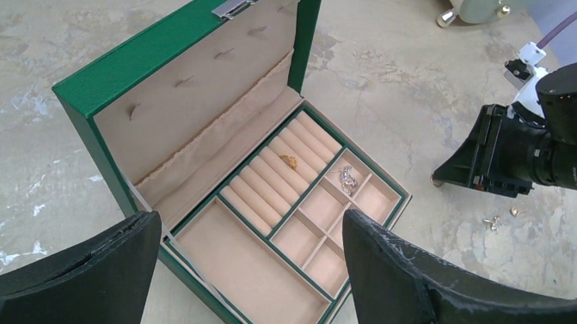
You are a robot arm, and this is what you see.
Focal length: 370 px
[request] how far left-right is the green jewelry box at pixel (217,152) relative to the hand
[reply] Left: 4.4 cm
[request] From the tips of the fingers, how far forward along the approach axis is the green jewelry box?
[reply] 16.8 cm
